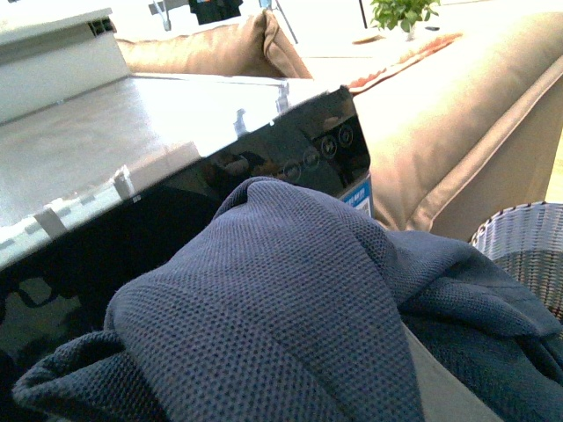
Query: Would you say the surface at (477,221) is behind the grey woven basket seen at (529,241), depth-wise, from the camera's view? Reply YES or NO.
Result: NO.
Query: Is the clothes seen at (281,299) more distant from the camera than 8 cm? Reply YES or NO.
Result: NO.
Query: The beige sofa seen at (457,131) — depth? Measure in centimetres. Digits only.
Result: 54.0
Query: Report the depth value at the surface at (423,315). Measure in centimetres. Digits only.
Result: 9.5
